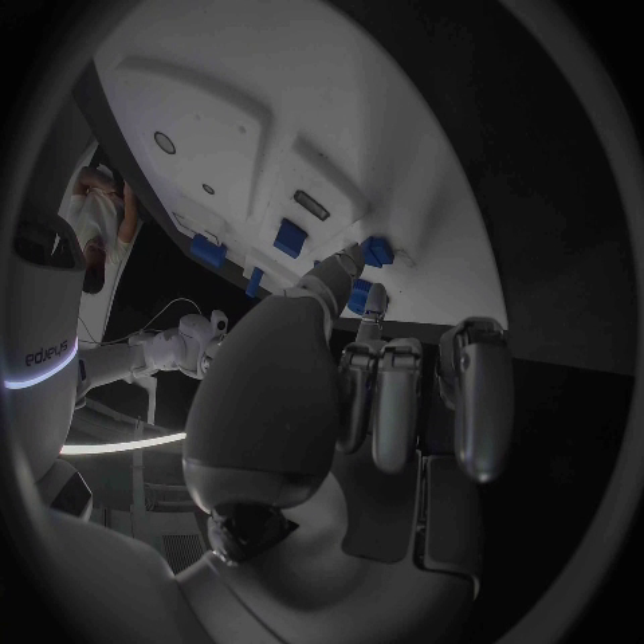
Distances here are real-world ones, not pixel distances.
Between the spot at pixel (230, 138) and the spot at pixel (385, 224), the distance is 10.1 cm.
Going straight from the spot at pixel (373, 208) to the spot at pixel (472, 287) covers 9.1 cm.
The z-distance from the camera to the spot at pixel (409, 270) is 13.4 cm.
